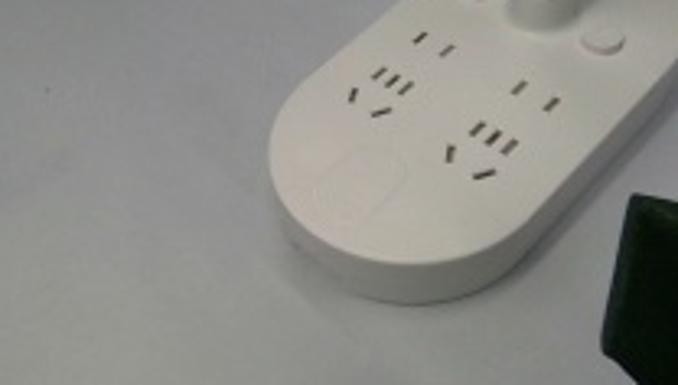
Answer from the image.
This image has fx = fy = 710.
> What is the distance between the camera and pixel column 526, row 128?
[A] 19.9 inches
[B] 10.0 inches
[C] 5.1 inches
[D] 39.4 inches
[B] 10.0 inches
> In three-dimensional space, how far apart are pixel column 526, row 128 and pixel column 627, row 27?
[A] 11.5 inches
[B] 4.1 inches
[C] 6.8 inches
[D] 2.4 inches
[D] 2.4 inches
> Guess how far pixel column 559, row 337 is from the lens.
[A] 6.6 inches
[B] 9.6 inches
[B] 9.6 inches
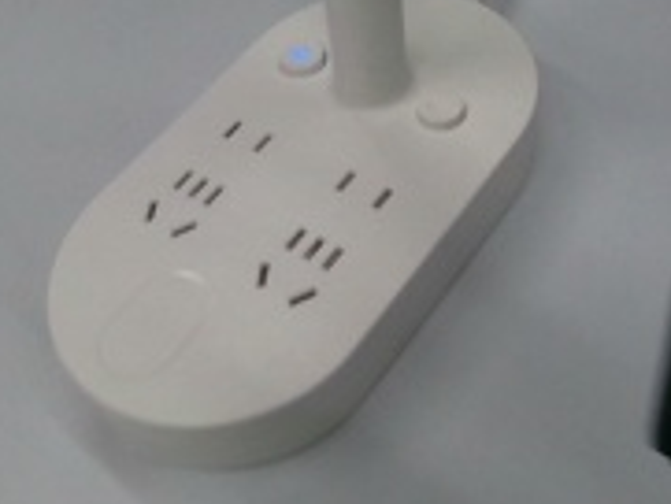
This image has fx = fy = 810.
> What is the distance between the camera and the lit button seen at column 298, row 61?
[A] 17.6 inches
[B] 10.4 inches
[B] 10.4 inches
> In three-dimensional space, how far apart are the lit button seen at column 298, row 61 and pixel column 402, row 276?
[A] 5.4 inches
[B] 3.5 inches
[B] 3.5 inches
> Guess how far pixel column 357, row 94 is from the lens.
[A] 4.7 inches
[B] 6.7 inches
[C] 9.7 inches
[C] 9.7 inches
